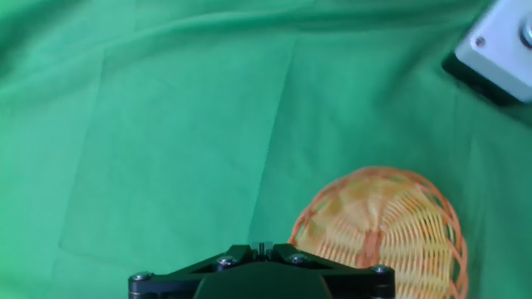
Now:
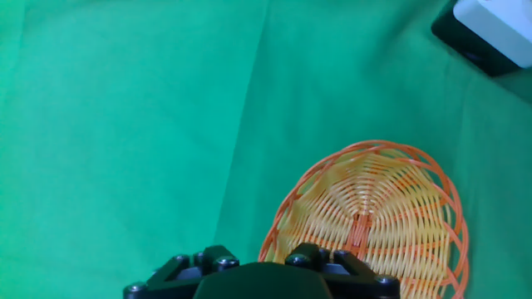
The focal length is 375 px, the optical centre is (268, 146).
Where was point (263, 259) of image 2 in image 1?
hidden
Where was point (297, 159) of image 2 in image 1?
[316, 180]
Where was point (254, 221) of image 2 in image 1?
[280, 233]
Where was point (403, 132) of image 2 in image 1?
[413, 157]
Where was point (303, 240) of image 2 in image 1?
[320, 251]
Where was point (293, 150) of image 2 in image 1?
[313, 173]
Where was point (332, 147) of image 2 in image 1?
[347, 170]
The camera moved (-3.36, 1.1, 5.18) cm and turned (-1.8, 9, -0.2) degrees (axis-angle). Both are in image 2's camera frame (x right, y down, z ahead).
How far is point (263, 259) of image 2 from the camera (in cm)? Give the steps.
In image 1: hidden, so can't triangulate
Depth by eye ≈ 27.3 cm
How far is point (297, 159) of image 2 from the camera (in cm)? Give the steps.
In image 1: (316, 180)
Lens distortion: small
With the camera's turn undone = (316, 180) rotated by (1.8, -9, 0.2) degrees = (257, 168)
Disparity in x = 257 - 297 = -40 px
Pixels from centre = 257 - 268 = -11 px
Depth = (focal length * move right - pixels from centre * move ahead) / disparity = (375 * (-3.36) - (-11) * 5.18) / (-40) = (-1260 - (-56.98)) / (-40) = -1203.02 / (-40) = 30.1 cm
